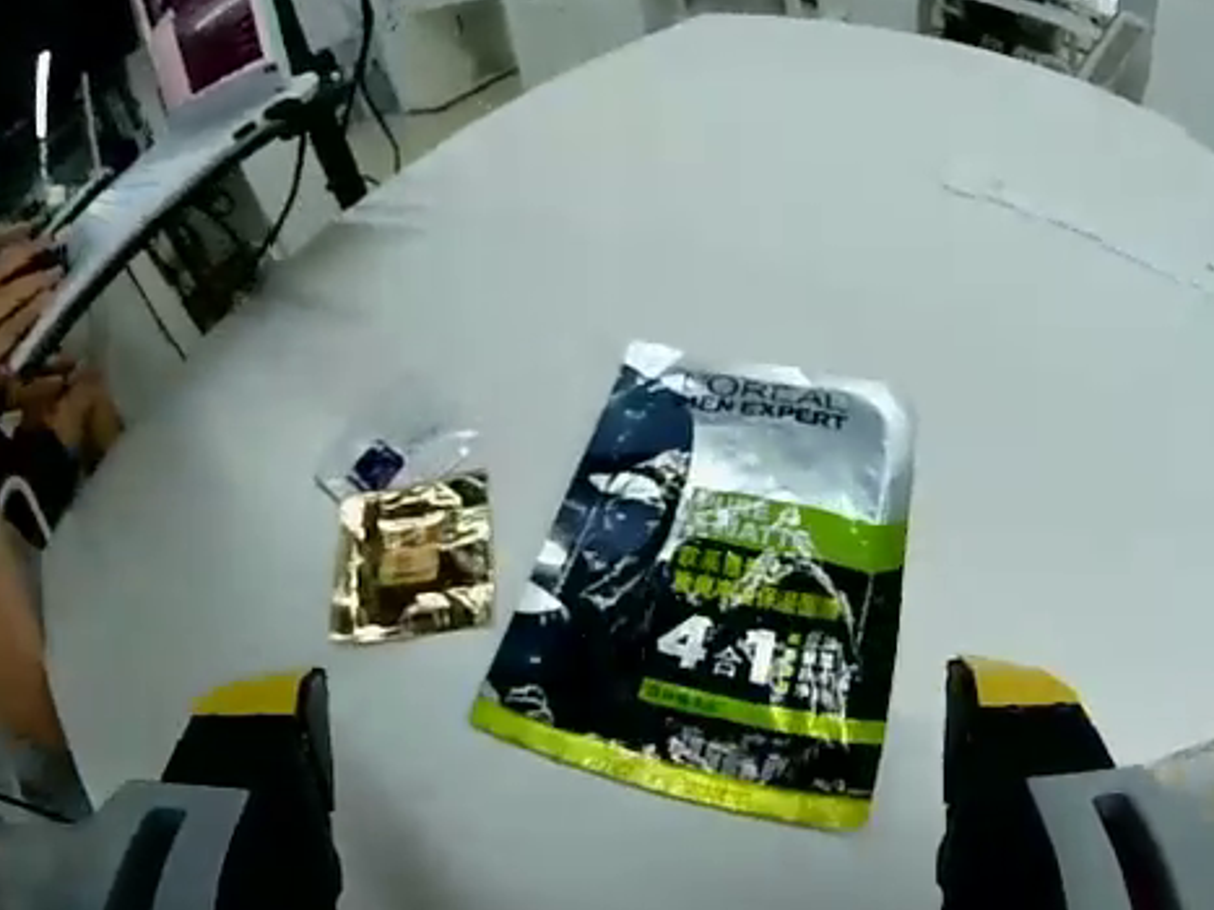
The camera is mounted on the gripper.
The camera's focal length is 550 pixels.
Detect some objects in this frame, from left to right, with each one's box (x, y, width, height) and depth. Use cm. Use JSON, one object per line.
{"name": "clear plastic packet", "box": [315, 406, 166, 96], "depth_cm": 22.3}
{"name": "gold foil packet", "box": [330, 471, 164, 174], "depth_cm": 18.6}

